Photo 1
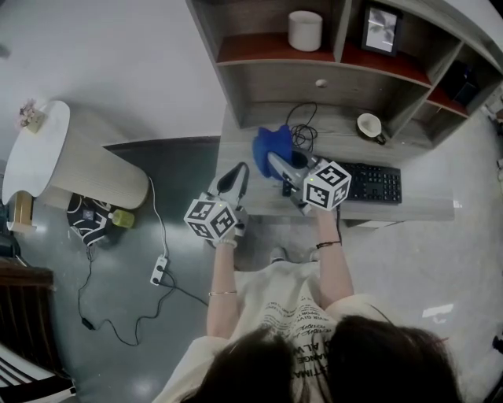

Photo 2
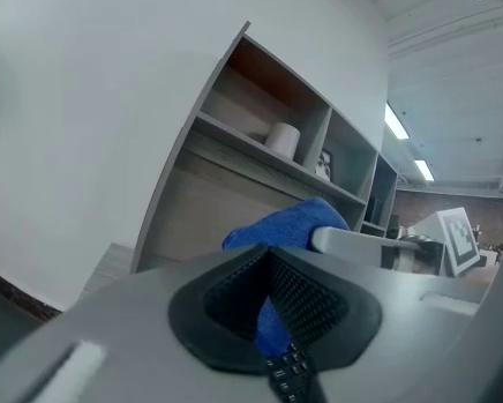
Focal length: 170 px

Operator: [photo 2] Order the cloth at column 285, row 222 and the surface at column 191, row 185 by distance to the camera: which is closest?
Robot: the cloth at column 285, row 222
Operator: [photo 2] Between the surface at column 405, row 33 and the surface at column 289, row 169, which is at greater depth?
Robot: the surface at column 405, row 33
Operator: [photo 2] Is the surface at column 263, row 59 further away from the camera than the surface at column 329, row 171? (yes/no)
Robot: no
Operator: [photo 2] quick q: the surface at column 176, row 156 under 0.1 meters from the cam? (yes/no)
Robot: no
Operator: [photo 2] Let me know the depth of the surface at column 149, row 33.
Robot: 0.306 meters
